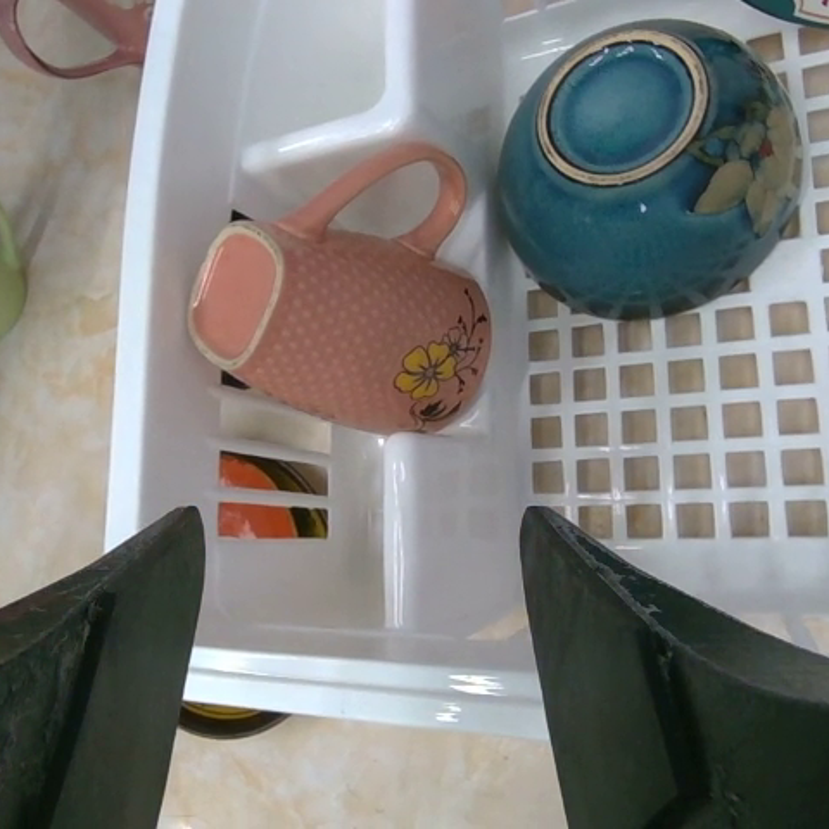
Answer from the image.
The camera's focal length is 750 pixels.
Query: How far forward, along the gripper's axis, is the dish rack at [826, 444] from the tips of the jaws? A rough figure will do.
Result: roughly 10 cm
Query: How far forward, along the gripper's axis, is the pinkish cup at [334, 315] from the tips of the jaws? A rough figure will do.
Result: roughly 11 cm
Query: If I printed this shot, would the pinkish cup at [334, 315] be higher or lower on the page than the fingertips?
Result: higher
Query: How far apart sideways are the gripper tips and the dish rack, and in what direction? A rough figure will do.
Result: right 17 cm
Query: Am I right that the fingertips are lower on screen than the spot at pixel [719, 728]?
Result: no
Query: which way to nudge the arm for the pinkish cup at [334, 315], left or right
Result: left
